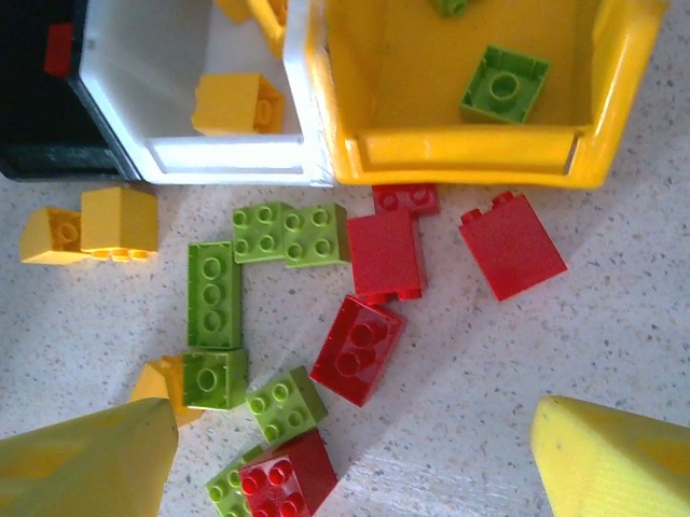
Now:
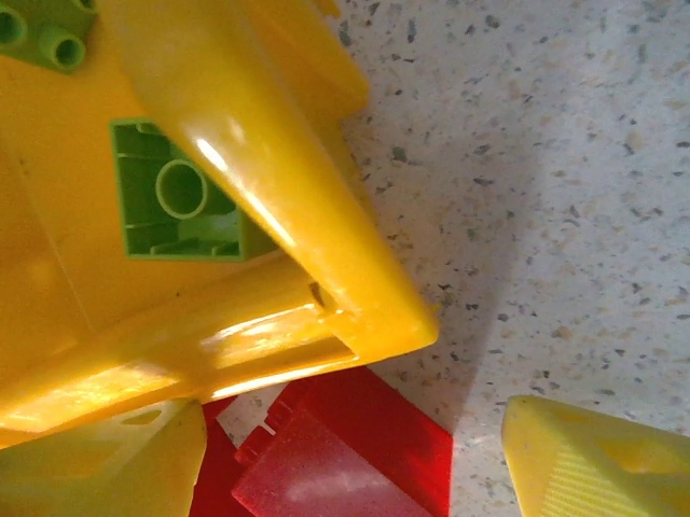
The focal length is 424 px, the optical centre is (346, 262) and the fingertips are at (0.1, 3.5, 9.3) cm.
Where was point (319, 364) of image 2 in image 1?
[543, 174]
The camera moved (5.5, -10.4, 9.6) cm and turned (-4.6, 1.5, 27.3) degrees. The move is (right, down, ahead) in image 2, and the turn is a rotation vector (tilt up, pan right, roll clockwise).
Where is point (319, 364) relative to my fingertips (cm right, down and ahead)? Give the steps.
Same point in image 1: (543, 174)
Lens distortion: small
Corrected for the turn = (543, 174) rotated by (4.6, -1.5, -27.3) degrees = (464, 60)
Shift in y = 60 - 364 = -304 px
Pixels from centre = 60 - 262 = -202 px
Depth = (focal length * move down - pixels from centre * move ahead) / shift = (424 * (-10.4) - (-202) * 9.6) / (-304) = (-4409.6 - (-1939.2)) / (-304) = -2470.4 / (-304) = 8.1 cm
Right of the camera = (x - centre x) * depth / focal length = (319 - 346) * 8.1 / 424 = -0.5 cm
Down from the camera = (y - centre y) * depth / focal length = (364 - 262) * 8.1 / 424 = 1.9 cm
Offset = (right, down, depth) - fingertips = (-0.5, 1.9, 8.1) - (0.1, 3.5, 9.3) = (-0.6, -1.6, -1.2) cm
Would closing now pinch that exact spot? no
